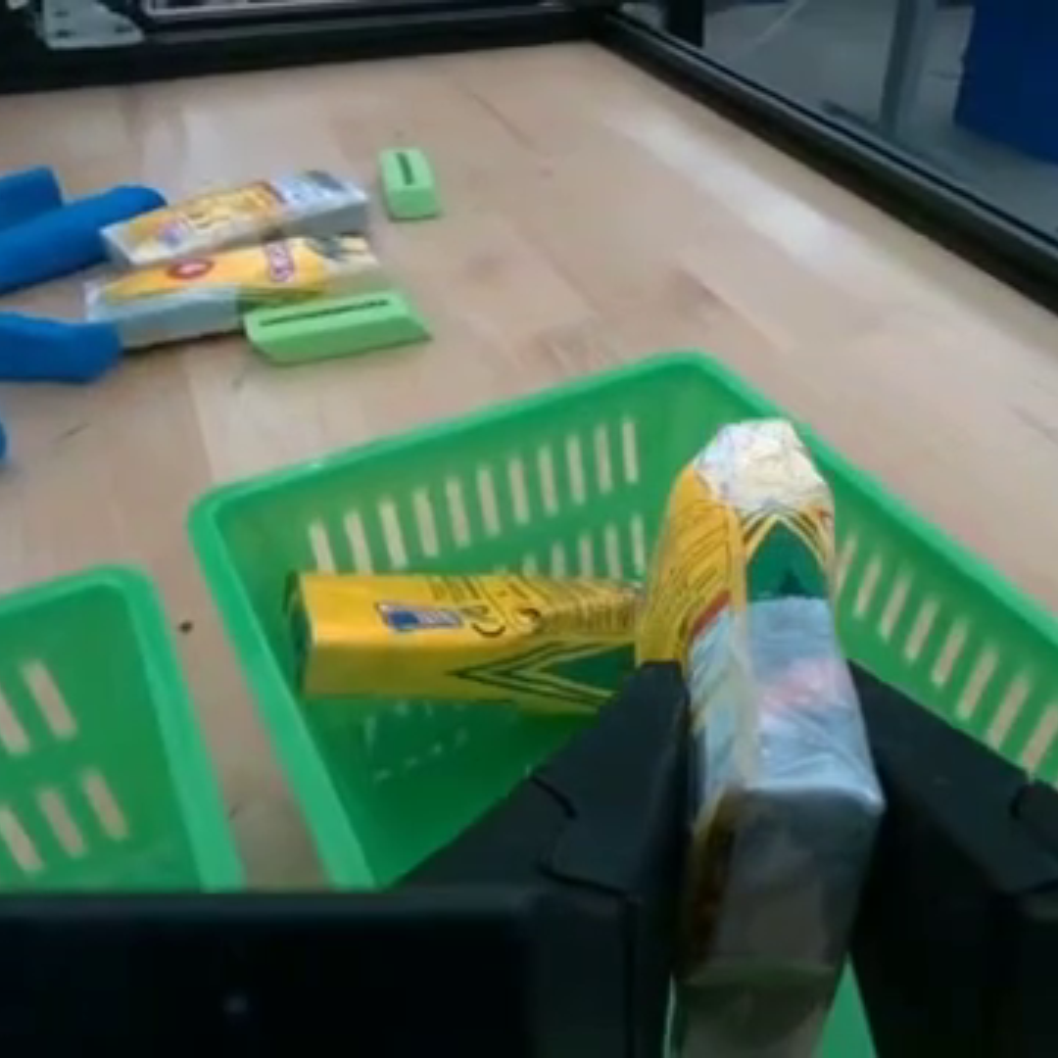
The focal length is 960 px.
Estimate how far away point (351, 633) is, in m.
0.158
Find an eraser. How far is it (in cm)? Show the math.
Pixel: (324, 327)
Endpoints: (252, 339), (418, 315)
Size in pixels = √((418 - 252)² + (339 - 315)²) = 168 px
Real size ≈ 5.3 cm
Distance from the camera = focal length × real size / size in pixels = 960 × 5.3 / 168 = 30.3 cm
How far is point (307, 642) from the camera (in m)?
0.158
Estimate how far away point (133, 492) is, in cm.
26.2
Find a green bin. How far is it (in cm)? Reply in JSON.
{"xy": [524, 486], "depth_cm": 20.0}
